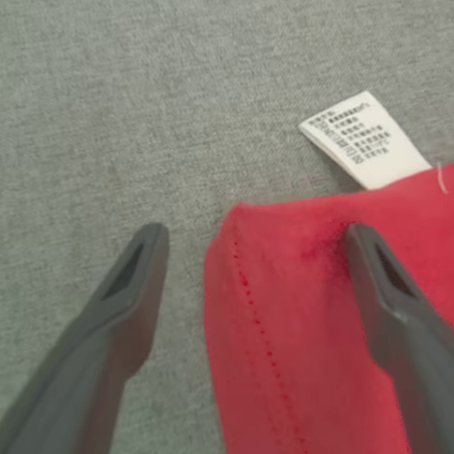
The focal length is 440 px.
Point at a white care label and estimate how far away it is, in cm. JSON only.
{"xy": [366, 141], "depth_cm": 12.9}
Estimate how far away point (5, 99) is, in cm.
11.9
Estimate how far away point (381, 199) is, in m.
0.123
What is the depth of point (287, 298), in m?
0.112
